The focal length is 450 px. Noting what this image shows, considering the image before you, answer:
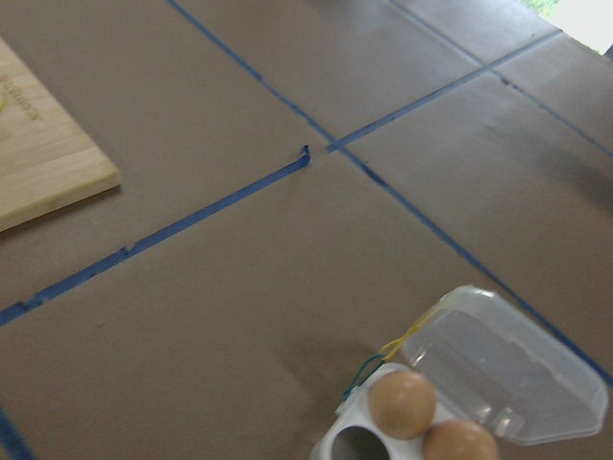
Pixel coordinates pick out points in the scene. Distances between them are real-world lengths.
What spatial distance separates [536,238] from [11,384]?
53.9 centimetres

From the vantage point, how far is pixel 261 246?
0.407m

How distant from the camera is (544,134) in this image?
0.722m

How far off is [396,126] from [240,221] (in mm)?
294

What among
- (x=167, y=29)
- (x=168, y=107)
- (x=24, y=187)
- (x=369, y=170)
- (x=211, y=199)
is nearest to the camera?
(x=24, y=187)

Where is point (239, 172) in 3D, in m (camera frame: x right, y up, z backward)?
(-0.069, 0.060, -0.460)

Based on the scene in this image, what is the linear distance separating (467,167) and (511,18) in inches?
27.76

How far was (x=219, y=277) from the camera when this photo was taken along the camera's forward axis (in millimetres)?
373

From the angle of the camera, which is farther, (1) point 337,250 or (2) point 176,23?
(2) point 176,23

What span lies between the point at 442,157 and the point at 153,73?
0.374m

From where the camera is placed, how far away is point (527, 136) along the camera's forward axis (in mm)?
700

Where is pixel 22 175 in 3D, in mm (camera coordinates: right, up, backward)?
(-227, 43, -357)

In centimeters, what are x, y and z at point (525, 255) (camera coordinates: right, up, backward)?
(25.1, -2.9, -51.2)

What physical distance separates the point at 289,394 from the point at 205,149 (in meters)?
0.265

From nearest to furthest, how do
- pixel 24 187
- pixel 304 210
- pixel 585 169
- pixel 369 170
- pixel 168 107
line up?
pixel 24 187 < pixel 304 210 < pixel 168 107 < pixel 369 170 < pixel 585 169

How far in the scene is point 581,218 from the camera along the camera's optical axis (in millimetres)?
596

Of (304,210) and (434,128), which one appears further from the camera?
(434,128)

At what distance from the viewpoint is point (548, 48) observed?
1012mm

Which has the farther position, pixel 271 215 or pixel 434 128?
pixel 434 128

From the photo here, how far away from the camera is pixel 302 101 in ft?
1.890

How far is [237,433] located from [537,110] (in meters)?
0.739

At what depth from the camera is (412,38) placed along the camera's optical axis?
81.4 centimetres

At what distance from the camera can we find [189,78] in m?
0.535
